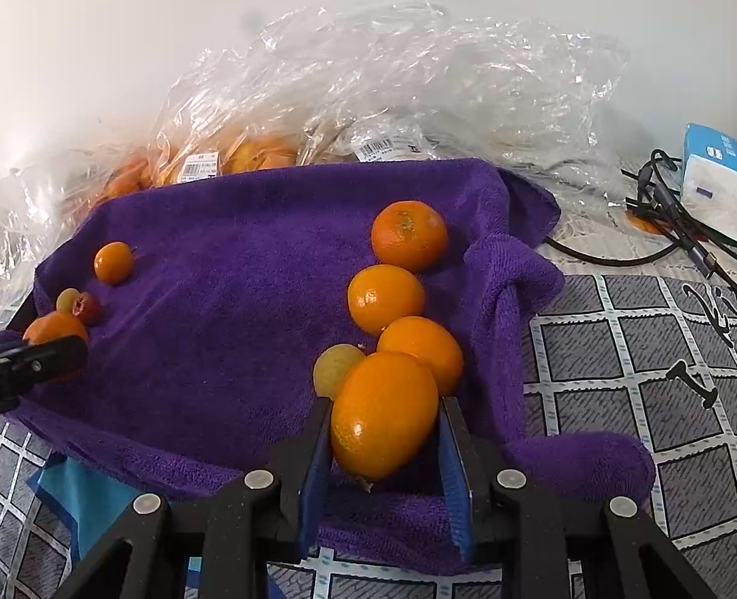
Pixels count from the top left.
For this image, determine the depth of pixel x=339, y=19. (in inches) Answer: 11.2 inches.
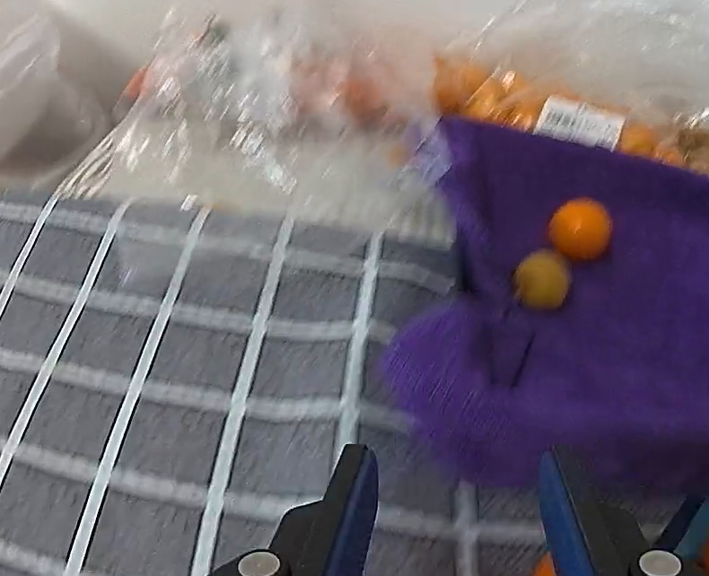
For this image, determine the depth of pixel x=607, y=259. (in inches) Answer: 10.5 inches.
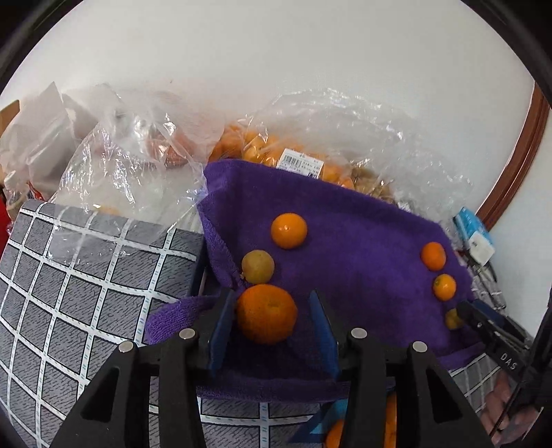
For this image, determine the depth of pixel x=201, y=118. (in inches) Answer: 9.3 inches.
